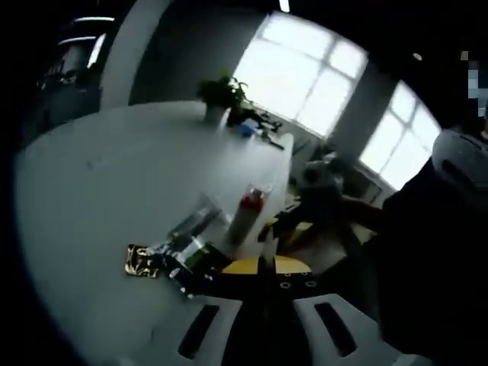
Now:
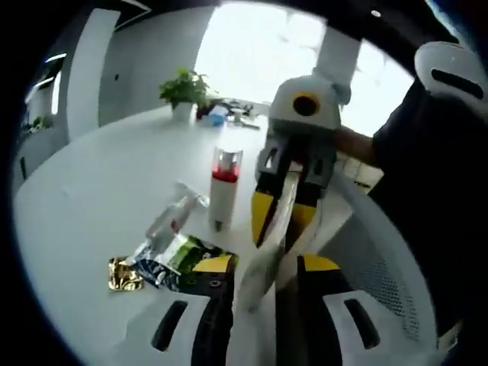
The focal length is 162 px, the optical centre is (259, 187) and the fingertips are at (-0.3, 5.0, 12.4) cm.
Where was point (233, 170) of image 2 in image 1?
[259, 204]
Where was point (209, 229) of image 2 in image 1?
[224, 241]
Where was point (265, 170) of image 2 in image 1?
[284, 211]
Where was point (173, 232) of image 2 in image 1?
[191, 235]
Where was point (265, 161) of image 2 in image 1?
[286, 208]
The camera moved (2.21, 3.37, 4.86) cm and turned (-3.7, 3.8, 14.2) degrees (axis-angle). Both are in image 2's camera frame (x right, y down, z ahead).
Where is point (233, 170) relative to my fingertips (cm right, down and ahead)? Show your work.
Same point in image 1: (259, 204)
Lens distortion: small
Corrected for the turn = (259, 204) rotated by (3.7, -3.8, -14.2) degrees = (251, 194)
Parallax in y = 194 − 170 = 24 px
Pixels from centre = 194 − 187 = 7 px
Depth = (focal length × move down − pixels from centre × move ahead) / parallax = (162 × 3.37 − 7 × 4.86) / 24 = (545.94 − 34.02) / 24 = 511.92 / 24 = 21.3 cm
Right of the camera = (x − centre x) × depth / focal length = (233 − 259) × 21.3 / 162 = -3.4 cm
Down from the camera = (y − centre y) × depth / focal length = (170 − 187) × 21.3 / 162 = -2.2 cm
Offset = (right, down, depth) − fingertips = (-3.4, -2.2, 21.3) − (-0.3, 5.0, 12.4) = (-3.1, -7.2, 8.9) cm
Would closing now pinch that exact spot? no
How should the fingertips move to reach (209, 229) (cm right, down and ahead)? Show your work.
Same point in image 1: (224, 241)
Lens distortion: too large to triangulate
Depth by eye ≈ 28.2 cm
Right of the camera ≈ -9.3 cm
Down from the camera ≈ 7.8 cm
Offset = (right, down, depth) − fingertips = (-9.3, 7.8, 28.2) − (-0.3, 5.0, 12.4) = (-9.0, 2.8, 15.8) cm
Would closing now pinch that exact spot? no
